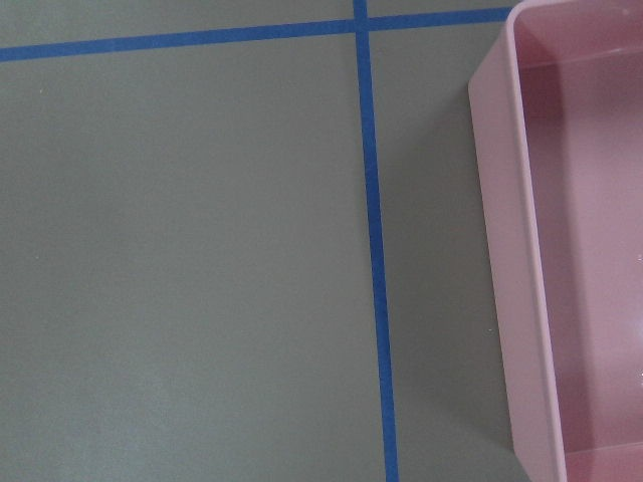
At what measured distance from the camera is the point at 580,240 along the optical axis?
1.175 ft

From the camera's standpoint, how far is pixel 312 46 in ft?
1.16

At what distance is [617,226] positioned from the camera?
1.172 ft

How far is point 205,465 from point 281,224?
0.662 feet

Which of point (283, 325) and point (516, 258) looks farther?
point (283, 325)

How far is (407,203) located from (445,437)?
188mm

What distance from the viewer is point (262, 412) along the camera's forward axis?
0.37 metres

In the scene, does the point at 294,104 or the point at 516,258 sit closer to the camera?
the point at 516,258

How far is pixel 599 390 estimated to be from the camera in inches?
14.39

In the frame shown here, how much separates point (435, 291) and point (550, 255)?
9.1 cm

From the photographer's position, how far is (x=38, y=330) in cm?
36.6

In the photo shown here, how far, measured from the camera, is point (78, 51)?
0.35 meters

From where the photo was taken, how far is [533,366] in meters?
0.29

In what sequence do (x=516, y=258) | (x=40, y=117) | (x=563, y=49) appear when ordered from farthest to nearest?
(x=40, y=117)
(x=563, y=49)
(x=516, y=258)

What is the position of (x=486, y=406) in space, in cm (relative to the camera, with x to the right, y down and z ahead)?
(13.0, 12.8, 36.8)

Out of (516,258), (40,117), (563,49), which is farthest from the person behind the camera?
(40,117)

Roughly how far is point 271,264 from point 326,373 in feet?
0.31

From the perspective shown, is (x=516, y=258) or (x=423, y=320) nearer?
(x=516, y=258)

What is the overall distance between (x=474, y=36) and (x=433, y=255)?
16.8 centimetres

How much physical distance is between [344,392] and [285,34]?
279mm

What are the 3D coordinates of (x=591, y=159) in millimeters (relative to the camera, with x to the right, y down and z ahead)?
(204, -64, 354)

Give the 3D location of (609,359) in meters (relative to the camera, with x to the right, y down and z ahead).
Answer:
(0.225, 0.091, 0.364)

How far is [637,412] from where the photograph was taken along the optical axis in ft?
1.20
